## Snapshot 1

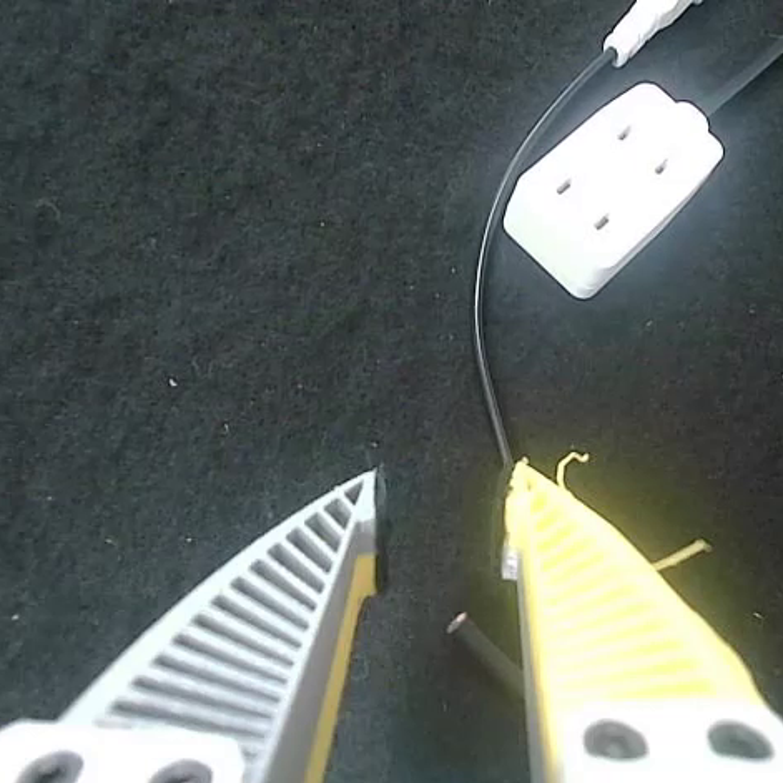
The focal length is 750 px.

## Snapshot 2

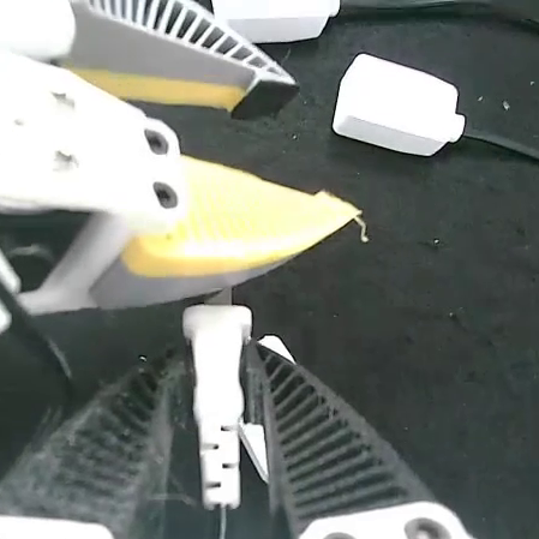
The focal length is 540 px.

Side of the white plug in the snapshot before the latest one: right.
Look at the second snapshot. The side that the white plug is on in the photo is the right.
